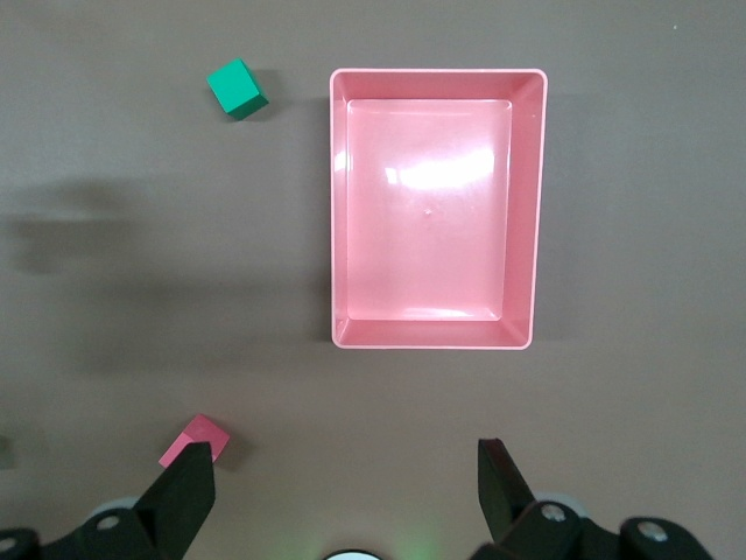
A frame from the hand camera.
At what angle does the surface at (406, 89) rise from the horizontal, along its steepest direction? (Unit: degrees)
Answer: 82 degrees
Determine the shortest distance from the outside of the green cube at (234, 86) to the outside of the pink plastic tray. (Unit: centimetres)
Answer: 9 centimetres
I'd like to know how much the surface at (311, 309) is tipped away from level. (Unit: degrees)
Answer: 0 degrees
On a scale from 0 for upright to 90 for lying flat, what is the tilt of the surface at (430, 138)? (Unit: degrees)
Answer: 90 degrees
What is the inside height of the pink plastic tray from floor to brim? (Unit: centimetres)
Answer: 9 centimetres
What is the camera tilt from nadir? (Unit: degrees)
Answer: 10 degrees
